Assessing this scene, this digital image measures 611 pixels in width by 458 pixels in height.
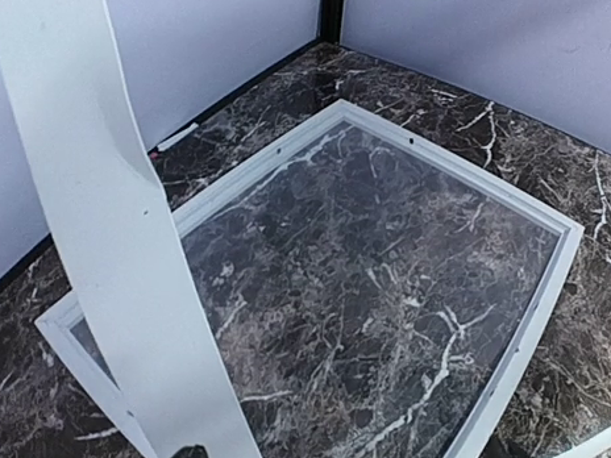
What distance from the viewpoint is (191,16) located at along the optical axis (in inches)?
18.93

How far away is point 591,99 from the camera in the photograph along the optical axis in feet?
1.88

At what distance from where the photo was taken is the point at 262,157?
480mm

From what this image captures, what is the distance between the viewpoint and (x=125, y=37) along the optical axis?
0.41 m

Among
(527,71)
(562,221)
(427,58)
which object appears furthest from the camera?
(427,58)

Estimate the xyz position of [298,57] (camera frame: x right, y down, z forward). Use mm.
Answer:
(-14, -268, 673)

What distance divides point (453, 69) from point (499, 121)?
0.525ft

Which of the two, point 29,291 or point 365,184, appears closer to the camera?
point 29,291

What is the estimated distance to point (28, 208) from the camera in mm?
396

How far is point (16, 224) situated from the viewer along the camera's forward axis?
38.9 centimetres

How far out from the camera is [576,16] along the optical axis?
0.52 meters

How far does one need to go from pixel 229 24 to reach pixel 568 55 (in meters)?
0.49

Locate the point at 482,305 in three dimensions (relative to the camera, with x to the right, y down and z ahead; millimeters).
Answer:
(157, 69, 378)

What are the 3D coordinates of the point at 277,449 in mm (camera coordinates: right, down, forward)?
(-22, 156, 294)

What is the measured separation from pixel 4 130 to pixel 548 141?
0.64 m

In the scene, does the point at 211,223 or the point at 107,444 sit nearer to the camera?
the point at 107,444

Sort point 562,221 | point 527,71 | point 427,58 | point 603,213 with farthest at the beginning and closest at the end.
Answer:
point 427,58 → point 527,71 → point 603,213 → point 562,221

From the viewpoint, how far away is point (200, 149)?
0.51 meters

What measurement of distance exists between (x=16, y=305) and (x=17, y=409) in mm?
103

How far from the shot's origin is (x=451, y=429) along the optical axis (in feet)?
1.00

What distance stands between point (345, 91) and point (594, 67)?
37.7 centimetres

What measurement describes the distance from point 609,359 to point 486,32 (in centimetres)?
51.0
